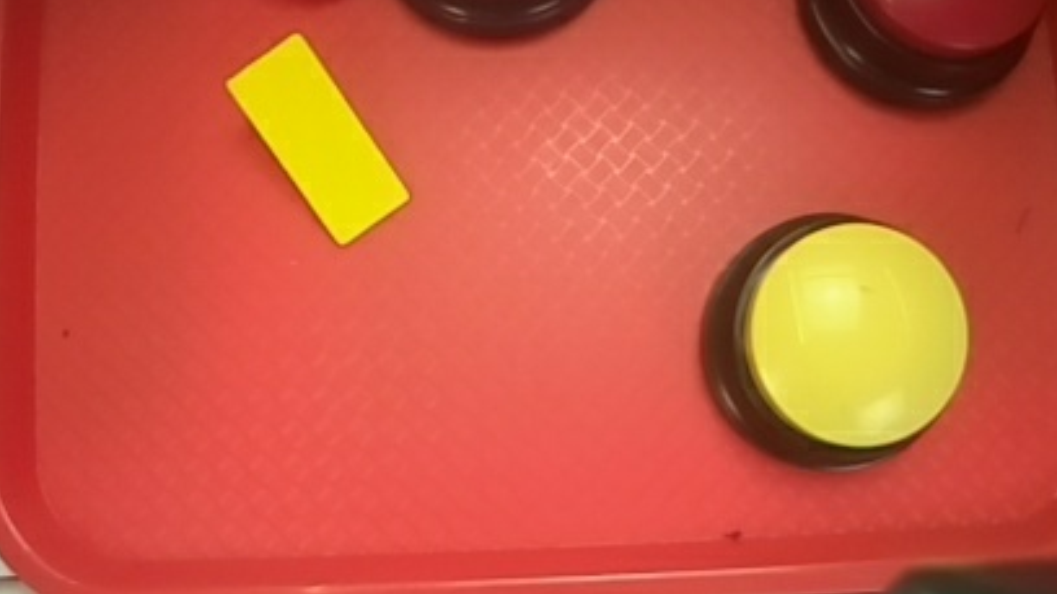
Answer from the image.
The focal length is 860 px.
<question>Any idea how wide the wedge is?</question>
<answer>31 mm</answer>
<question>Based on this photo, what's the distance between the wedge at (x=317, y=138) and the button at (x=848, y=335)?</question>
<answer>183 mm</answer>
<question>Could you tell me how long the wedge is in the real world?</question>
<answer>65 mm</answer>
